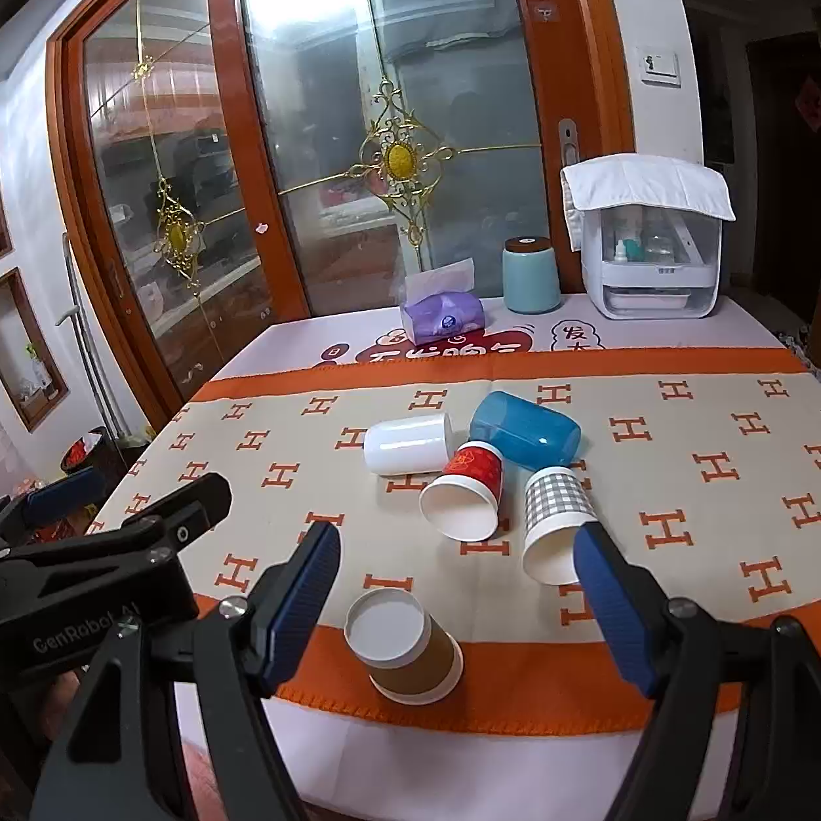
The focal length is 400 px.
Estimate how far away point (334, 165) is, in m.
0.723
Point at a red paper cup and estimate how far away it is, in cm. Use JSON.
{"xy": [465, 490], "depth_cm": 33.9}
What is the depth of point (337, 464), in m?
0.477
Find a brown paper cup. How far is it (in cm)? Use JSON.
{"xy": [406, 644], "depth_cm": 21.1}
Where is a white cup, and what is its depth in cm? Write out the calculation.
Position in the image: (406, 444)
Opposite edges: (363, 451), (454, 441)
Size in the image = sqrt((454 - 363)^2 + (451 - 441)^2) = 92 px
Actual size: about 9.8 cm
Distance = focal length * actual size / size in the image = 400 * 9.8 / 92 = 42.6 cm
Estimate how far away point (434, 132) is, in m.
0.669
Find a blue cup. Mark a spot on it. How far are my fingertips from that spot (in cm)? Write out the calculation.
Where the fingertips would meet: at (459, 530), depth: about 12.9 cm
Blue cup: at (524, 431), depth: about 40.1 cm
Forward = object depth - fingertip depth = 40.1 - 12.9 = 27.2 cm
Right of the fingertips: about 6.8 cm
Down from the fingertips: about -2.5 cm
Total distance = sqrt(forward^2 + right^2 + down^2) = sqrt(27.2^2 + 6.8^2 + (-2.5)^2) = 28.1 cm
